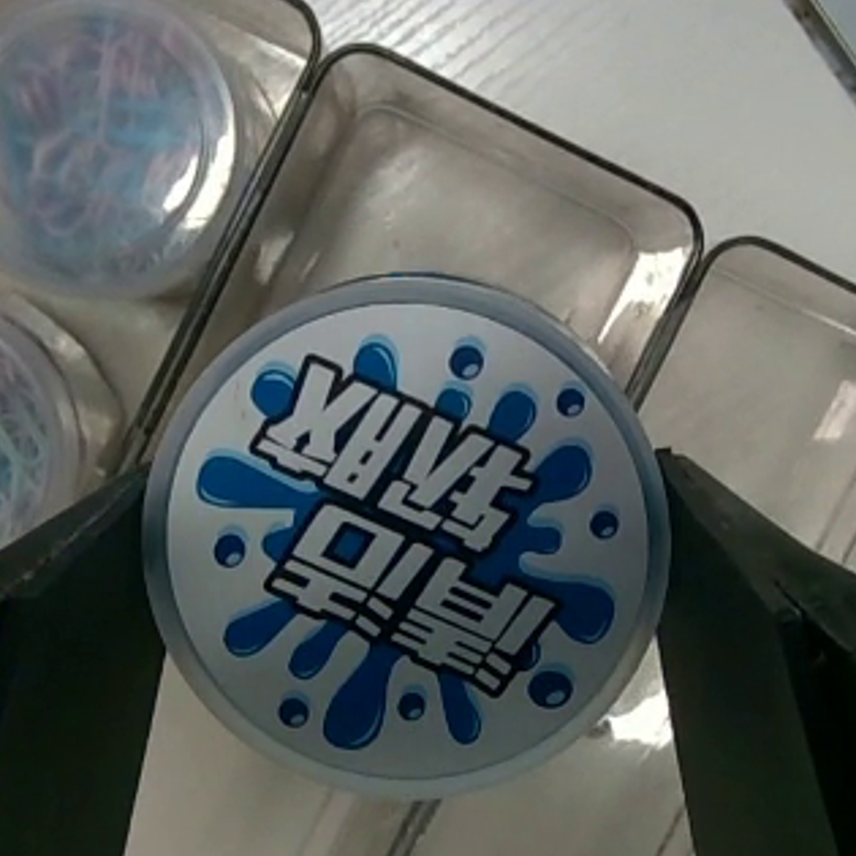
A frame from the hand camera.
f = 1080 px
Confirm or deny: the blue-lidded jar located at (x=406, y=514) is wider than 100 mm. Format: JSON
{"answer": false}

